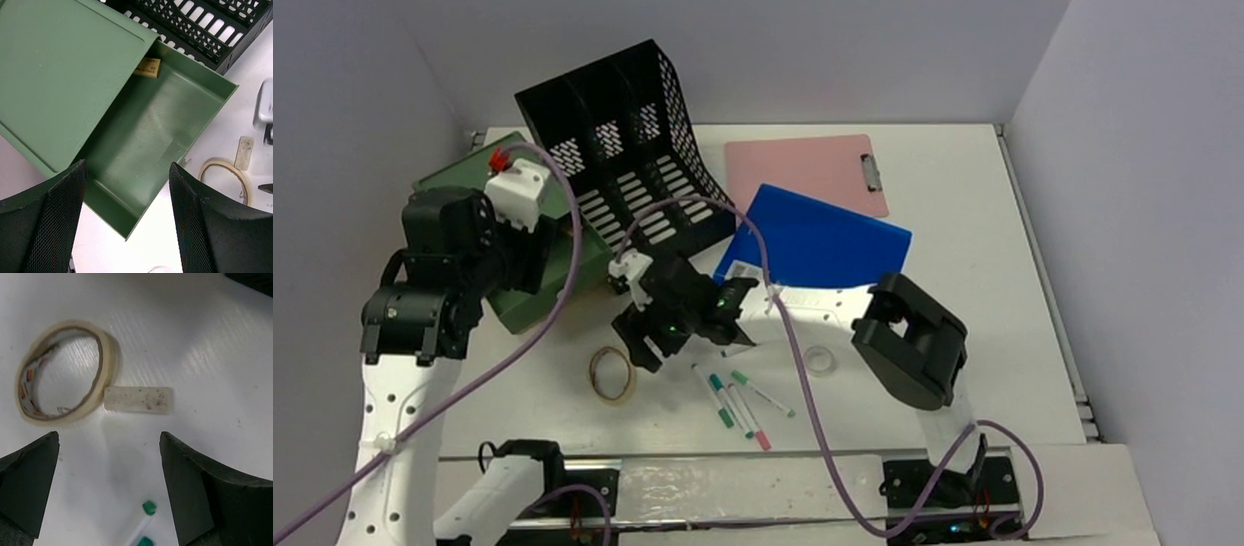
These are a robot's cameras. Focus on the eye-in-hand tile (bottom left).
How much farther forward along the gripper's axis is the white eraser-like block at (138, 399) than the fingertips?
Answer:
~1.6 inches.
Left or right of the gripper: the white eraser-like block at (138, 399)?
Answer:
Right.
